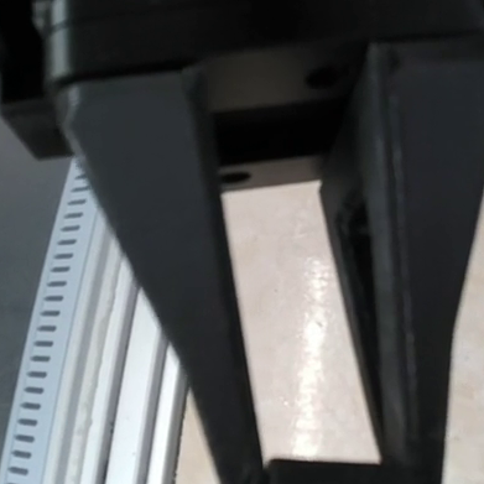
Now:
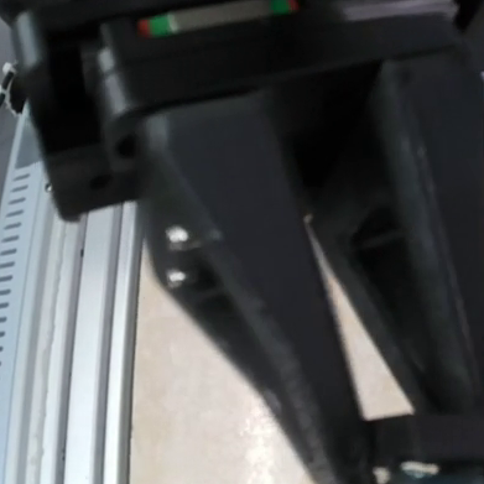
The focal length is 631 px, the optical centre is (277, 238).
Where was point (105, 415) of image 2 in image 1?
[159, 392]
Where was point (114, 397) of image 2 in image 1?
[170, 375]
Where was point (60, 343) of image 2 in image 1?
[119, 313]
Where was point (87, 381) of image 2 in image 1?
[143, 356]
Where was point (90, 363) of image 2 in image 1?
[149, 337]
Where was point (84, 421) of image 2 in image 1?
[137, 396]
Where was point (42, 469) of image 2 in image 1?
[89, 441]
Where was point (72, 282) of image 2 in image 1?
hidden
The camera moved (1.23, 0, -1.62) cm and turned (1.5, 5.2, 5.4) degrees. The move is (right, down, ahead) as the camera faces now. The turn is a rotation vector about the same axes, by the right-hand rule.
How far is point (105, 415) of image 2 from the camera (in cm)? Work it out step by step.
In image 1: (159, 392)
Lens distortion: too large to triangulate
Depth ≈ 37.6 cm
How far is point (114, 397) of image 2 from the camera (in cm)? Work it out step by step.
In image 1: (170, 375)
Lens distortion: too large to triangulate
Depth ≈ 37.9 cm
